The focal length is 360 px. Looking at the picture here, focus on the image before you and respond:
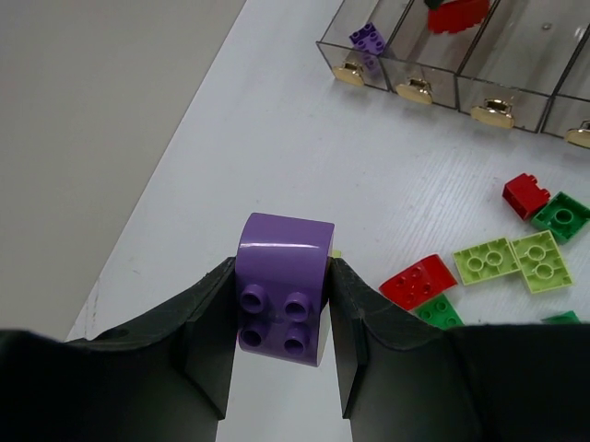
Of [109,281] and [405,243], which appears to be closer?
[405,243]

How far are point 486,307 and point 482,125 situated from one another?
0.596 feet

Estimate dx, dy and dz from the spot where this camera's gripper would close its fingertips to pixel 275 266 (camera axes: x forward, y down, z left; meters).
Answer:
(-0.028, -0.003, 0.002)

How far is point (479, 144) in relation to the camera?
1.189 ft

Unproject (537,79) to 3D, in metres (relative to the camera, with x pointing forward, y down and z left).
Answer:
(0.352, -0.145, -0.237)

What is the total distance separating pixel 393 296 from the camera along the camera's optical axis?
1.047 feet

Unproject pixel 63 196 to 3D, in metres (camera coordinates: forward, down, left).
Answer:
(0.458, -0.038, 0.301)

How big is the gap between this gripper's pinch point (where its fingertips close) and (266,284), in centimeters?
2.7

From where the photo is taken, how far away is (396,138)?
40.1 centimetres

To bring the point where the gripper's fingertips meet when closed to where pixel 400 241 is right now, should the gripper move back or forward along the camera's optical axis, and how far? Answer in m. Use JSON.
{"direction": "forward", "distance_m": 0.223}

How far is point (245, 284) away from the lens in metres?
0.126

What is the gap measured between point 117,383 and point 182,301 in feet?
0.150

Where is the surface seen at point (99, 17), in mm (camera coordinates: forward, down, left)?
(407, -239, 227)

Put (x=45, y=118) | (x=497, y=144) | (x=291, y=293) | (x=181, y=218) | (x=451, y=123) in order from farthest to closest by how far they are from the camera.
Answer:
(x=181, y=218), (x=45, y=118), (x=451, y=123), (x=497, y=144), (x=291, y=293)

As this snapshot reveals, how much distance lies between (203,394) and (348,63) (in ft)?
1.286

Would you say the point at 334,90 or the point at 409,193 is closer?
the point at 409,193

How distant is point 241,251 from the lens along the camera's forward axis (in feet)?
0.408

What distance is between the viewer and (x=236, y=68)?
0.530 metres

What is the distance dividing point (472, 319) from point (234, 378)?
264mm

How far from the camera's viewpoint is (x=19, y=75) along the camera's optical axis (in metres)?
0.373

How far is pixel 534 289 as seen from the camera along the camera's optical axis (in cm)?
30.1

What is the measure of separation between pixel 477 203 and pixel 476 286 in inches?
3.20

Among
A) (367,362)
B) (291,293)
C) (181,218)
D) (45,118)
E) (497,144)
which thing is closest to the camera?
(367,362)

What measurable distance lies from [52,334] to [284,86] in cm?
49.2

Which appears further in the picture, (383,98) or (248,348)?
(383,98)

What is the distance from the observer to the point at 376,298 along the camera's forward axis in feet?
0.321

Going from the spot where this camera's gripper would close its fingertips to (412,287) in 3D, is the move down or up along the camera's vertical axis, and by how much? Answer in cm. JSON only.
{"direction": "down", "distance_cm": 3.7}
